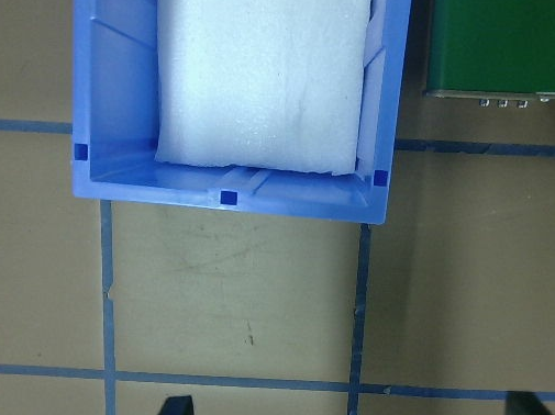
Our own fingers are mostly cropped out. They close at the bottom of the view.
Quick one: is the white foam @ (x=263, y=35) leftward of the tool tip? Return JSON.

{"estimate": true}

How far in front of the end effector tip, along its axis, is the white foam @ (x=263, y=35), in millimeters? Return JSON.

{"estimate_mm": 264}

